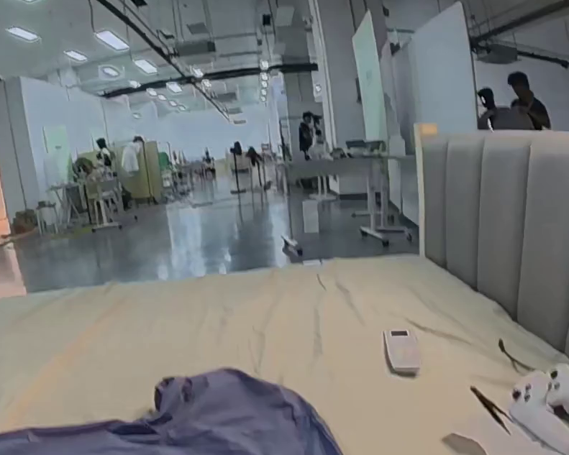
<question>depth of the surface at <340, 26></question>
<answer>around 579.4cm</answer>
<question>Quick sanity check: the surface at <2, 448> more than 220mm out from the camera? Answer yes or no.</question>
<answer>yes</answer>
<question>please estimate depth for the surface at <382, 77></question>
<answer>around 392.1cm</answer>
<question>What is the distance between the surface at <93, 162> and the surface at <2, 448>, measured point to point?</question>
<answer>around 701.4cm</answer>
